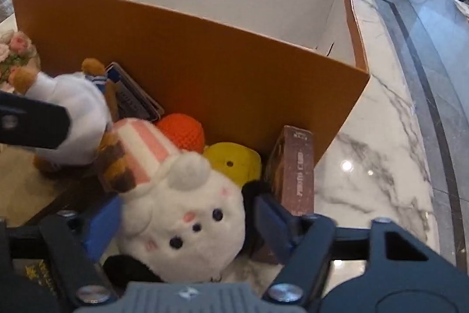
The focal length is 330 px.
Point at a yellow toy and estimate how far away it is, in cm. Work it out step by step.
Pixel: (233, 163)
Edge pixels: (212, 144), (259, 177)
Span in pixels = √((259 − 212)² + (177 − 144)²) = 57 px
Physical span ≈ 4.7 cm
Depth = focal length × physical span ÷ span in pixels = 330 × 4.7 ÷ 57 = 27.2 cm
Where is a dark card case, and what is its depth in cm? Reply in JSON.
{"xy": [130, 98], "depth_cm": 26.1}
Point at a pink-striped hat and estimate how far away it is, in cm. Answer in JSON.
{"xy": [145, 147], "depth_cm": 19.3}
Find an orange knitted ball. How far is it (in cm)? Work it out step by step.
Pixel: (182, 132)
Edge pixels: (167, 114), (203, 149)
Span in pixels = √((203 − 167)² + (149 − 114)²) = 50 px
Physical span ≈ 4.0 cm
Depth = focal length × physical span ÷ span in pixels = 330 × 4.0 ÷ 50 = 26.4 cm
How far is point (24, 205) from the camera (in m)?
0.182
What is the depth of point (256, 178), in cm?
25.0
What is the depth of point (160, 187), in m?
0.180
